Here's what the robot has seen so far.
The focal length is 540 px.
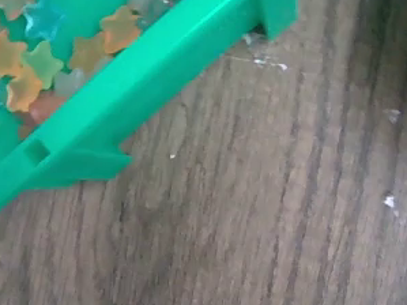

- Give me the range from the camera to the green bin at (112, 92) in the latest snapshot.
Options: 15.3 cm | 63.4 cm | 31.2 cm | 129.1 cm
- 15.3 cm
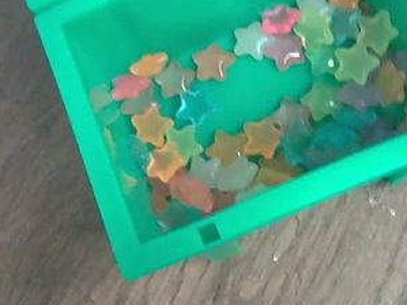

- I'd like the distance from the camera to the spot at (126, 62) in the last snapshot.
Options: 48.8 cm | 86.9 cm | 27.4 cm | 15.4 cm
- 27.4 cm
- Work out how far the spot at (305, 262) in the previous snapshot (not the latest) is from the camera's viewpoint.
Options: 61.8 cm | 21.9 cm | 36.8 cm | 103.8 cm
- 21.9 cm
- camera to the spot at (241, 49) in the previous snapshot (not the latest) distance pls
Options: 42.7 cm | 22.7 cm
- 22.7 cm
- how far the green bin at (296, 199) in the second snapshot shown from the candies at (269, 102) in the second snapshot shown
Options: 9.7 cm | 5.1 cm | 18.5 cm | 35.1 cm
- 9.7 cm
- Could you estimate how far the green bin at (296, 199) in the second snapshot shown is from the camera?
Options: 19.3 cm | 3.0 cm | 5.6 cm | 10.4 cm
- 19.3 cm
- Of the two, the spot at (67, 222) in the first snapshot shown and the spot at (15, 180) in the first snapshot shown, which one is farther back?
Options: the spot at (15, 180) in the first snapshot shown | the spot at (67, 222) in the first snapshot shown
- the spot at (67, 222) in the first snapshot shown
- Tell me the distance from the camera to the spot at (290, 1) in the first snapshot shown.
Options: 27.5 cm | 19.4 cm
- 19.4 cm
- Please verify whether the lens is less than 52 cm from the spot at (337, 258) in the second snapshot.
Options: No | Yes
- Yes
